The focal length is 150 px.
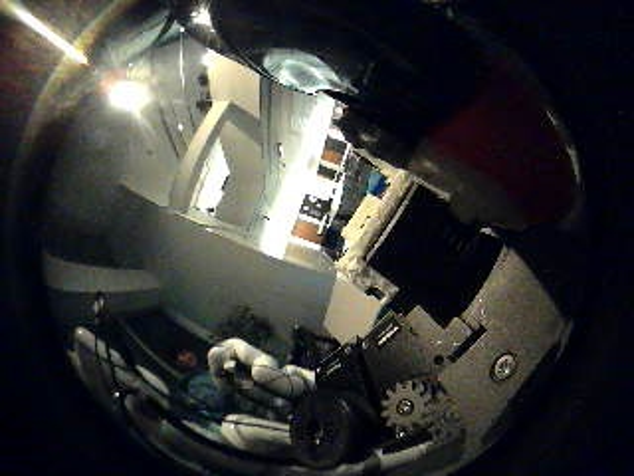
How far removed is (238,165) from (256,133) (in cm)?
125.3

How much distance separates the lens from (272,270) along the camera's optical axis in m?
2.209

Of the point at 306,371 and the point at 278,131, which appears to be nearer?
the point at 306,371

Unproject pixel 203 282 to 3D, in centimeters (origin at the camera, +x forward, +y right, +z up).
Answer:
(211.8, -192.8, -83.3)

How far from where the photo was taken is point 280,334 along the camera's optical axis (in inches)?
83.69

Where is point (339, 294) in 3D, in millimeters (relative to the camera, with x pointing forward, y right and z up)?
(1064, 178, -450)

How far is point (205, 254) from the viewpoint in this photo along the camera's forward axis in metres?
2.158

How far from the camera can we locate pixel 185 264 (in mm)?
2114

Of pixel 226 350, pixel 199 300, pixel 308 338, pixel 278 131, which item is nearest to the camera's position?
pixel 226 350

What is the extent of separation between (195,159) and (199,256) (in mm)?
1970

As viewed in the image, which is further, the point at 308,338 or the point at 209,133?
the point at 209,133

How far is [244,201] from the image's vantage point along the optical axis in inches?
164.44

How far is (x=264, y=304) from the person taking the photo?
2.154 metres

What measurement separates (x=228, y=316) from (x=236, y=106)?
4.307 metres

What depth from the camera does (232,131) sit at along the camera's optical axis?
3.047 metres

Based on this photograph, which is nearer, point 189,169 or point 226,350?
point 226,350

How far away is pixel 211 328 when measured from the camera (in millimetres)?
2052

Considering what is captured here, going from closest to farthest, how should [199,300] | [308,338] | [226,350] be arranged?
[226,350] < [308,338] < [199,300]

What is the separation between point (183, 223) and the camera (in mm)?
2163

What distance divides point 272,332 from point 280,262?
46.27 inches

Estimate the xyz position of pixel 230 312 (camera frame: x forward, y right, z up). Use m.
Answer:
(2.102, -1.405, -1.297)

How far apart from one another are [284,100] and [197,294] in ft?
15.809

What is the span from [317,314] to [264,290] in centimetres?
91.6
